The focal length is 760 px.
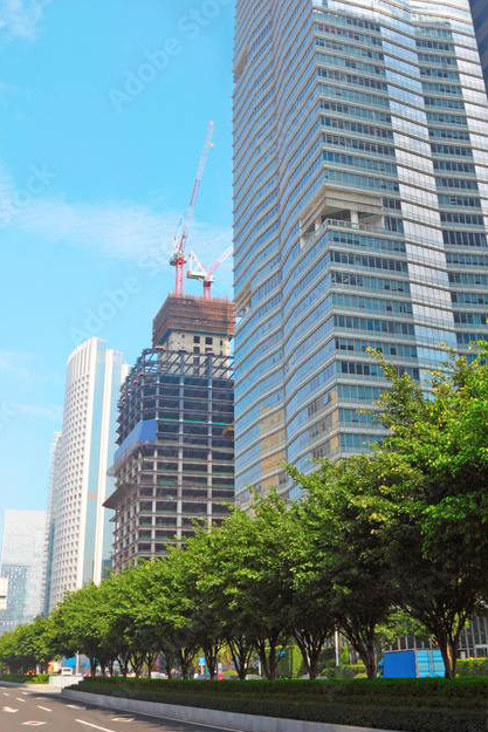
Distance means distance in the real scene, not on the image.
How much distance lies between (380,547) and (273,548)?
255 inches

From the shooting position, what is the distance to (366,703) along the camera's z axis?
21449mm

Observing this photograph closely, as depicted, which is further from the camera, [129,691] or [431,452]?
[129,691]

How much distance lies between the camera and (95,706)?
162 ft

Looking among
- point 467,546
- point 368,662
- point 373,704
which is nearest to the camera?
point 467,546

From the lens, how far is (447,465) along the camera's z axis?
52.0 feet

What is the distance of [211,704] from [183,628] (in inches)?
225

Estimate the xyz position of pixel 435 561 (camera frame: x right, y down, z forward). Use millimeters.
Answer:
(4501, 4526, 18431)

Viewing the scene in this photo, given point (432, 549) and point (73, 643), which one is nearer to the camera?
point (432, 549)

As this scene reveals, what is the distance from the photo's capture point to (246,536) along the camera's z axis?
29.1 meters

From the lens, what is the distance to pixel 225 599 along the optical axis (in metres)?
30.0

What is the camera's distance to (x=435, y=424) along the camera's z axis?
19.9 m

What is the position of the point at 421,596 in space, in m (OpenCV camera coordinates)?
(4.64, 5.95, 20.60)

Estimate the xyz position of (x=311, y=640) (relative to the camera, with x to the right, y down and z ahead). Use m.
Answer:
(2.58, 10.30, 30.16)

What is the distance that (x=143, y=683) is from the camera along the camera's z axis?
45.9 metres

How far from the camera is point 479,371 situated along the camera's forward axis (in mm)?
19738

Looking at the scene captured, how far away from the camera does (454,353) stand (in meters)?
23.4

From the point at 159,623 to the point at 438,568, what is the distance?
23.3 metres

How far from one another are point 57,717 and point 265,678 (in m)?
11.1

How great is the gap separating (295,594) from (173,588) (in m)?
14.4

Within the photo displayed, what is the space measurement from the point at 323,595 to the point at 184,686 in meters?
17.5

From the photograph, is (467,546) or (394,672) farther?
(394,672)

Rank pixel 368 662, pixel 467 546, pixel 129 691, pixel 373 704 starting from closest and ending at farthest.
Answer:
pixel 467 546 < pixel 373 704 < pixel 368 662 < pixel 129 691
